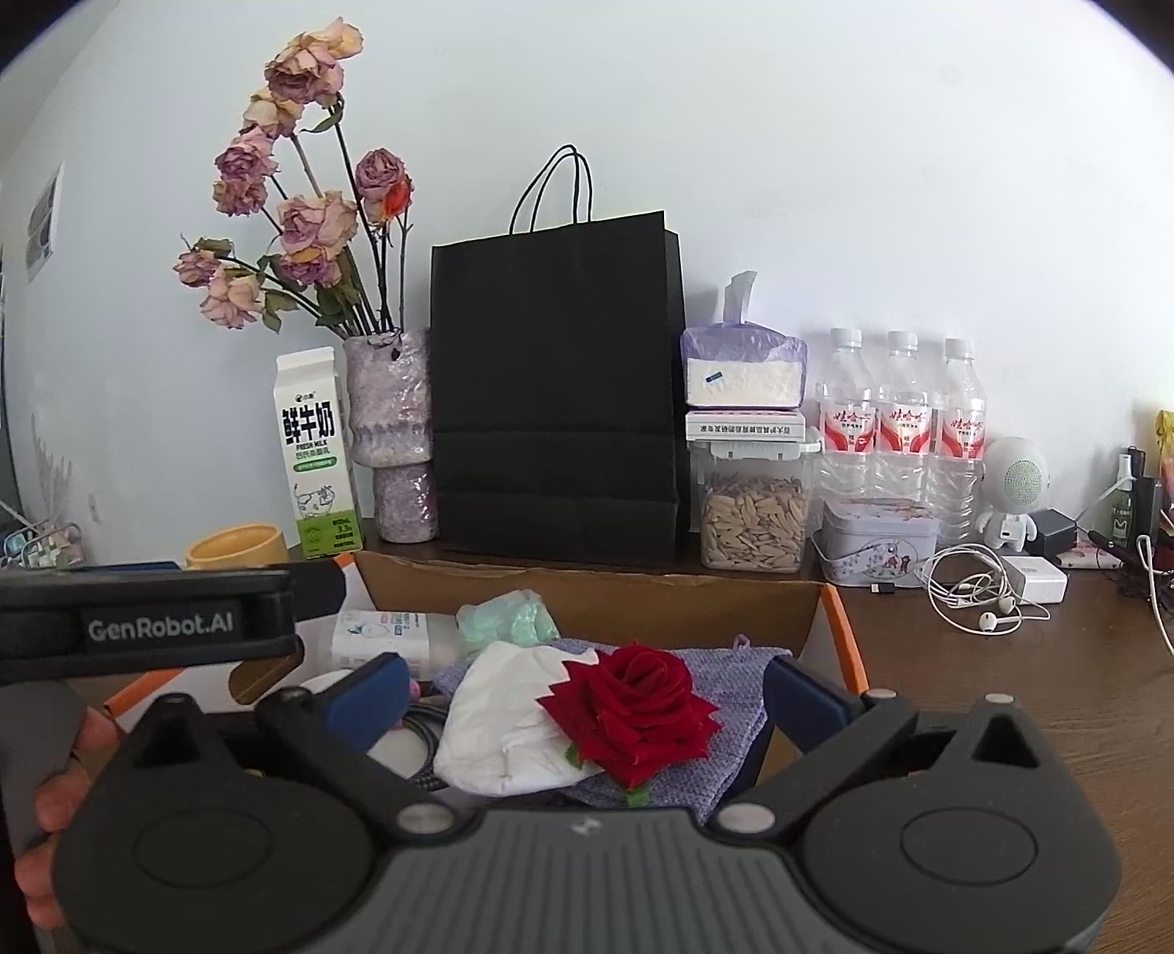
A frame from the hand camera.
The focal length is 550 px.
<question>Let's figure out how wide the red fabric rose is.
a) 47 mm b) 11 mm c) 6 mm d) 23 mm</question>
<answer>a)</answer>
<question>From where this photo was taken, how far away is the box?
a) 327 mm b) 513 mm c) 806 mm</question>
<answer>a)</answer>
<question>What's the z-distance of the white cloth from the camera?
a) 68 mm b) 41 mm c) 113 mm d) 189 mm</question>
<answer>d)</answer>
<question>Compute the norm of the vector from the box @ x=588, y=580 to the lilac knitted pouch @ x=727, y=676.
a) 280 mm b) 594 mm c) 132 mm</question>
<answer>c)</answer>
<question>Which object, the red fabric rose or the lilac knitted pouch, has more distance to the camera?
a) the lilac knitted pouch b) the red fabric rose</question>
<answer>a)</answer>
